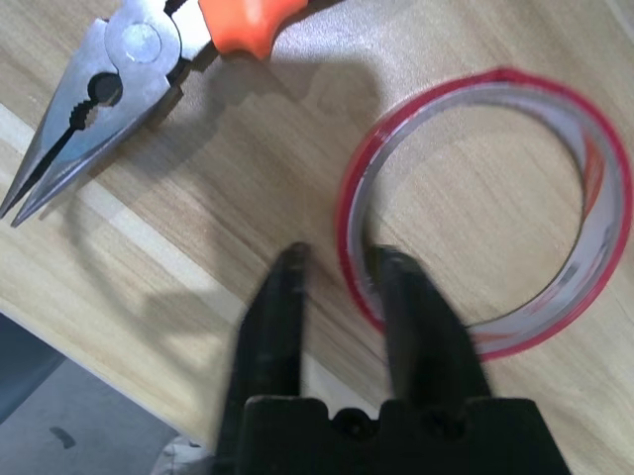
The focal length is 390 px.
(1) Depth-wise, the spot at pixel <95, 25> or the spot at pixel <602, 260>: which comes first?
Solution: Should be the spot at pixel <95, 25>.
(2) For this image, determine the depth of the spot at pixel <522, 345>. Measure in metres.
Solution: Close to 0.136 m.
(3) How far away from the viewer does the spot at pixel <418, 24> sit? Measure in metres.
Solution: Maybe 0.113 m.
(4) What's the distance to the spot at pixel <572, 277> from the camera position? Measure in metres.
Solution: It's about 0.136 m away.
